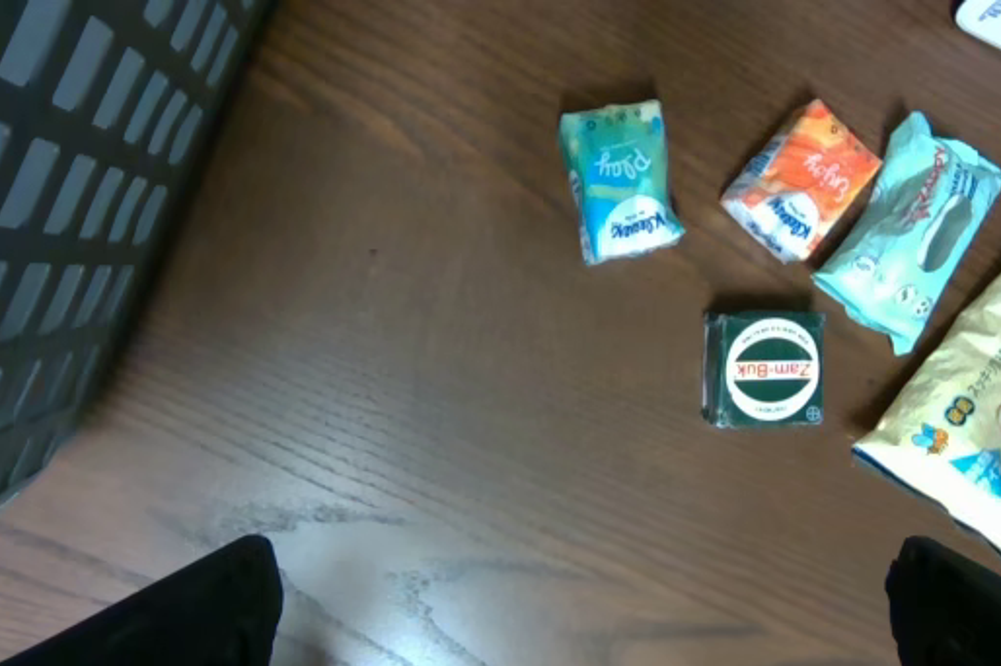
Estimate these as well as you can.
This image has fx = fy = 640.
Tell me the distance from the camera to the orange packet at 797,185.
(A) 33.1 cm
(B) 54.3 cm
A
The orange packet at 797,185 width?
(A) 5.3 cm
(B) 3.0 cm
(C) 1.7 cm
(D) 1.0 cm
A
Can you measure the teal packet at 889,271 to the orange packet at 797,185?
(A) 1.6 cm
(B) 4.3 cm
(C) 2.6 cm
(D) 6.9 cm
D
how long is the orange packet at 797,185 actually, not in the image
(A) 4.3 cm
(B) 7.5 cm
B
